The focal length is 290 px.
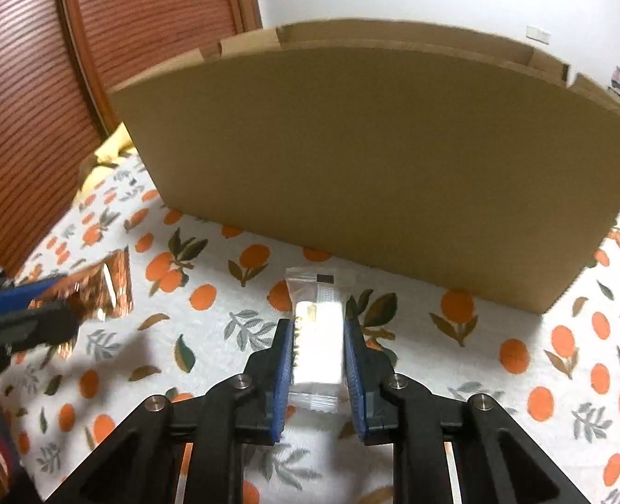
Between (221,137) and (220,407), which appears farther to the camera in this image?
(221,137)

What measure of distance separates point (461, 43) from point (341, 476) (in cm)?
35.7

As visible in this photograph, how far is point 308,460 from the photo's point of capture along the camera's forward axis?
0.102 metres

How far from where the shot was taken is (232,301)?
16.5 centimetres

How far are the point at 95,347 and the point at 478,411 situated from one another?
217mm

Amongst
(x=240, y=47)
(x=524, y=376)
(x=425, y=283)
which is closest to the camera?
(x=524, y=376)

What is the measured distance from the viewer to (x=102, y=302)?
99mm

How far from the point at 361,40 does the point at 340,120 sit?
242mm

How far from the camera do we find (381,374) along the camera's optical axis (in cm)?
8.5

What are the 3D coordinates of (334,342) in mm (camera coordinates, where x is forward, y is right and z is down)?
(110, 10, 36)

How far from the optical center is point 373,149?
105 mm

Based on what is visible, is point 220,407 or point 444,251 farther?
point 444,251

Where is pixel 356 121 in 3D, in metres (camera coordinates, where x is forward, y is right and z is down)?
(0.099, 0.017, -0.049)

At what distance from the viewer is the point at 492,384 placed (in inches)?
4.30

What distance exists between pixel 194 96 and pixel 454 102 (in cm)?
11.8

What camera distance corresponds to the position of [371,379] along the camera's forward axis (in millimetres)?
82

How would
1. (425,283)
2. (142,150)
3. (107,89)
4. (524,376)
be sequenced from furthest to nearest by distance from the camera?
1. (107,89)
2. (142,150)
3. (425,283)
4. (524,376)

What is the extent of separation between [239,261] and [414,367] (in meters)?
0.125

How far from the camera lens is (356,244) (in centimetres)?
15.8

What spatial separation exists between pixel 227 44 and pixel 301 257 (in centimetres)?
23.3

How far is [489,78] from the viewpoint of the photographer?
0.062m

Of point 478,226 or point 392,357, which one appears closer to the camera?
point 478,226

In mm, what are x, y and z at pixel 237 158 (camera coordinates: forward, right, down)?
(146, -40, -51)
